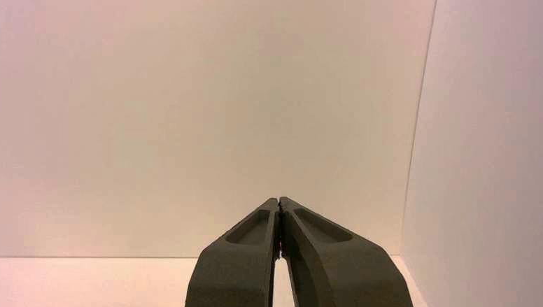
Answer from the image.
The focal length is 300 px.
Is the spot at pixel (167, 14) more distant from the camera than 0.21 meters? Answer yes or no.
Yes
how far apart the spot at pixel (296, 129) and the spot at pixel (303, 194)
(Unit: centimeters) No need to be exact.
13 centimeters
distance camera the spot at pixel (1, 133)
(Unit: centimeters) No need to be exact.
58 centimeters
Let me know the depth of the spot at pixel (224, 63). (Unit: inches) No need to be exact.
21 inches
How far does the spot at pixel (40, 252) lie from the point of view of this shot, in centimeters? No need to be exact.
67 centimeters
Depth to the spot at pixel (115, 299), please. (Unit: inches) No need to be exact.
22 inches
